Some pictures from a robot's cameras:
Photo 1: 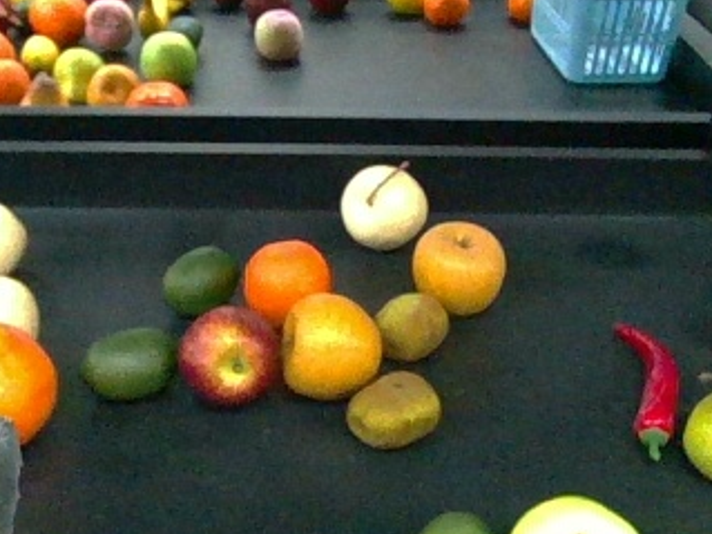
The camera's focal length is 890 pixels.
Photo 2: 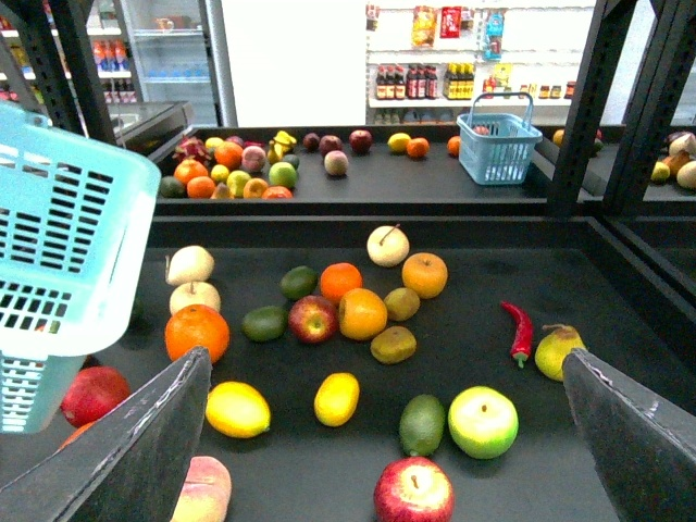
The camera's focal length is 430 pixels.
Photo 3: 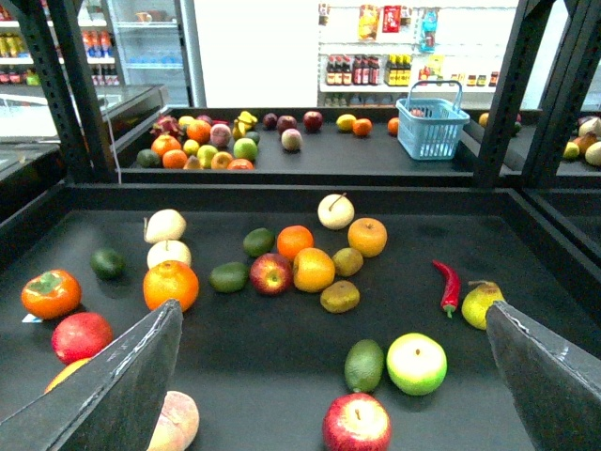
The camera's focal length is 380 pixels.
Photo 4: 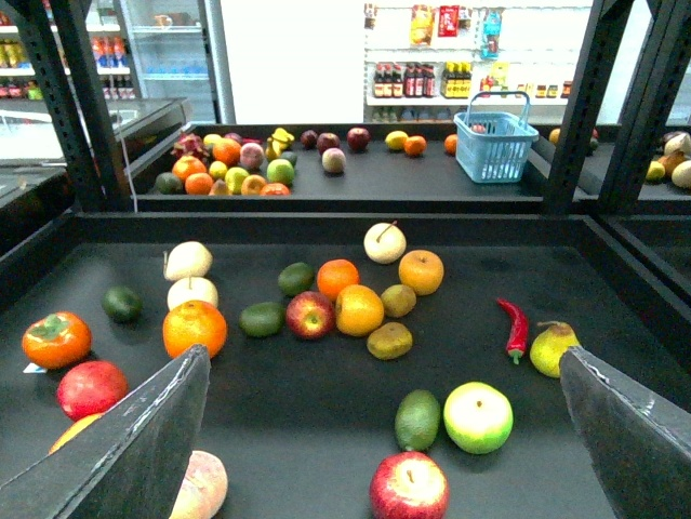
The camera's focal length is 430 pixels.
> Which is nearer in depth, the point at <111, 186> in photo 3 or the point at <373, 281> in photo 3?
It's the point at <373, 281> in photo 3.
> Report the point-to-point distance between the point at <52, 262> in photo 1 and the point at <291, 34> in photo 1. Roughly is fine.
676 millimeters
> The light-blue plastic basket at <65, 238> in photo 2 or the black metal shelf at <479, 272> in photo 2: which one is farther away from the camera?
The black metal shelf, by depth.
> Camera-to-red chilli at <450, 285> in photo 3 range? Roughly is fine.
713 millimeters, roughly.
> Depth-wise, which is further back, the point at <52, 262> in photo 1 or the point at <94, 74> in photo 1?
Probably the point at <94, 74> in photo 1.
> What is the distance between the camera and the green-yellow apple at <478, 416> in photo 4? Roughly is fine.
Depth: 513 millimeters.
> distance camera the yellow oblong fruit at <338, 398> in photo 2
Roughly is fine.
About 567 millimeters.
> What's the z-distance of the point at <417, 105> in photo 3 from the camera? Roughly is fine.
It's about 1518 millimeters away.
